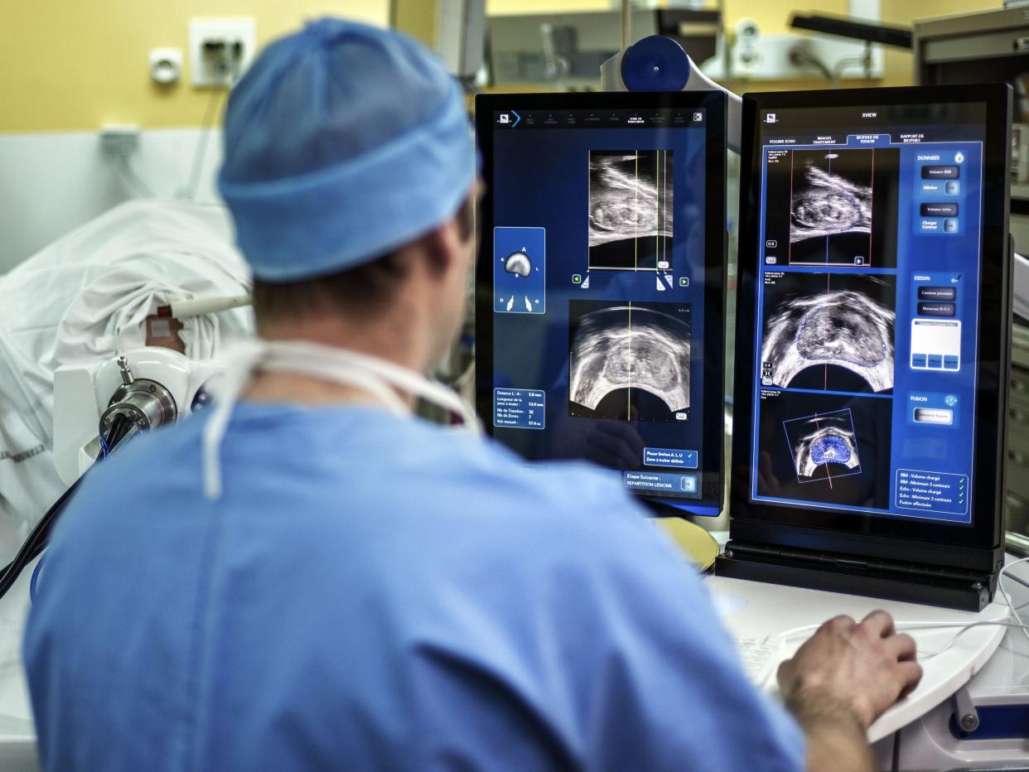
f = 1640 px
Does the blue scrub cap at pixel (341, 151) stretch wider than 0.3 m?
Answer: No.
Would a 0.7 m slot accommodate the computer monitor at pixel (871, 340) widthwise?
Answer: Yes.
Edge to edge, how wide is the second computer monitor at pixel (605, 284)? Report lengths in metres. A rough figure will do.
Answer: 0.3 m.
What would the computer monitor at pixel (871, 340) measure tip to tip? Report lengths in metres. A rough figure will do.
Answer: 0.5 m.
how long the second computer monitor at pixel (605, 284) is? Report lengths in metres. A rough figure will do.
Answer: 0.5 m.
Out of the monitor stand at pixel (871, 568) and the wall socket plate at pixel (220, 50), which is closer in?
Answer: The monitor stand.
